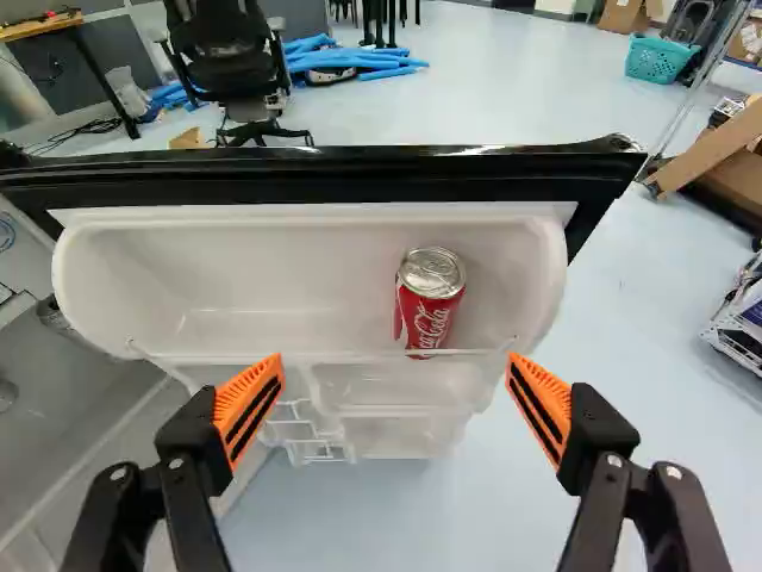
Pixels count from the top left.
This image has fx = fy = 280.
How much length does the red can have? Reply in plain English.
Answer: Probably 0.089 m.
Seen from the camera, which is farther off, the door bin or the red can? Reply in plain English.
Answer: The door bin is the farther one.
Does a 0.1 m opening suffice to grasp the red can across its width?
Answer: yes
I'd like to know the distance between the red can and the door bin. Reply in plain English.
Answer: 0.216 m or so.
